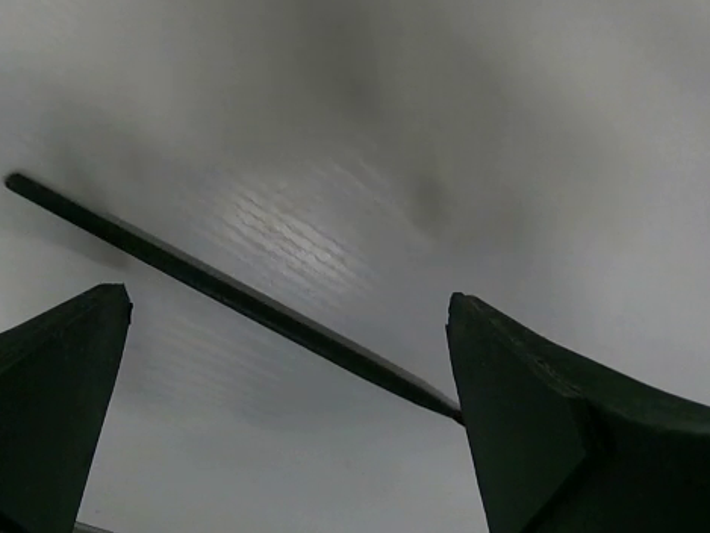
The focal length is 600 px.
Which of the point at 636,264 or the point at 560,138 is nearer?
the point at 560,138

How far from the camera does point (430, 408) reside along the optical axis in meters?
0.213

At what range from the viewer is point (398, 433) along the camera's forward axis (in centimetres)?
21.9

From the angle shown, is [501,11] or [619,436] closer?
[619,436]

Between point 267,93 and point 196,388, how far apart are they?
99mm

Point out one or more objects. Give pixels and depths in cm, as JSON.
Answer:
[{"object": "pencil", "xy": [233, 299], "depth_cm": 16.8}]

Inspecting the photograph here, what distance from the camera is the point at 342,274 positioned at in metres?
0.172

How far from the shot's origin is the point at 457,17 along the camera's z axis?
0.136 metres

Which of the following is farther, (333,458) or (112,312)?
(333,458)

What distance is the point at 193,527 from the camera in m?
0.230

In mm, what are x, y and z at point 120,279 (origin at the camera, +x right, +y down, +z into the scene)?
(-64, 4, 158)

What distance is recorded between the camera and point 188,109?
0.135 metres

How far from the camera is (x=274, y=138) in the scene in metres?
0.144

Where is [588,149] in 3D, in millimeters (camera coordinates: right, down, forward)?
(63, -32, 164)

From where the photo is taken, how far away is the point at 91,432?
0.126 meters

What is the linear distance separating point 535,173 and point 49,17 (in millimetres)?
126

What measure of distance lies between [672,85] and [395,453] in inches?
5.91

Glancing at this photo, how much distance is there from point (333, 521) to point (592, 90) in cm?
18.6
